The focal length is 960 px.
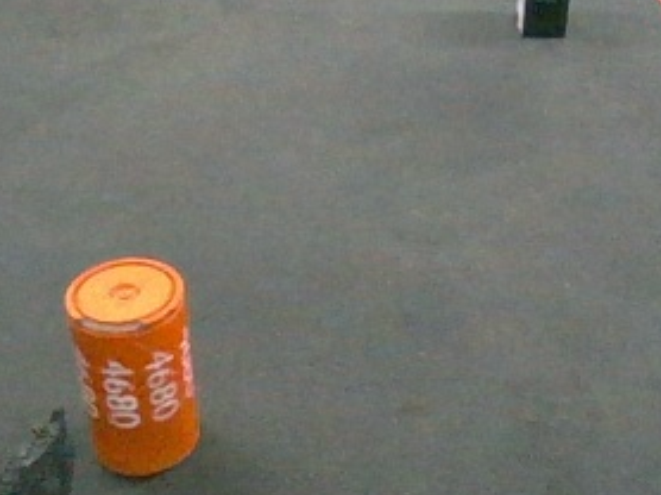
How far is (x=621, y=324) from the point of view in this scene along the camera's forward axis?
1.636 ft

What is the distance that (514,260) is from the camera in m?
0.553

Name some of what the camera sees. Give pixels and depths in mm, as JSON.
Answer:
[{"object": "orange cap", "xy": [131, 362], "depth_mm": 366}]

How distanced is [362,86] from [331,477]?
446 millimetres

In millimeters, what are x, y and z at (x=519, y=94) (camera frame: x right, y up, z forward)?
(155, 125, 780)

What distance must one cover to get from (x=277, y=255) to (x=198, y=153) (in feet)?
0.487

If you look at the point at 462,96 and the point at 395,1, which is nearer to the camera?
the point at 462,96

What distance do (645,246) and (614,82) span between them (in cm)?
27.7

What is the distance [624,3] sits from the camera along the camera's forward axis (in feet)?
3.254

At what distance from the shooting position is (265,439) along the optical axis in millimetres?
420

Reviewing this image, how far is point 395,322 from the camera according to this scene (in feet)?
1.629

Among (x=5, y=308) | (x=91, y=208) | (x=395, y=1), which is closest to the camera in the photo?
(x=5, y=308)

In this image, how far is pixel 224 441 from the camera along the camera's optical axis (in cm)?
41.8

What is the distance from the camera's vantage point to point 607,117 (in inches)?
29.10

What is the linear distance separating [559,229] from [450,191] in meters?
0.079

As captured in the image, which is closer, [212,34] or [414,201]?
[414,201]

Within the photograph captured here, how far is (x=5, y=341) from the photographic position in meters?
0.476

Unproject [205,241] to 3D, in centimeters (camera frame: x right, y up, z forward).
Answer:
(-7.3, 0.3, 56.5)
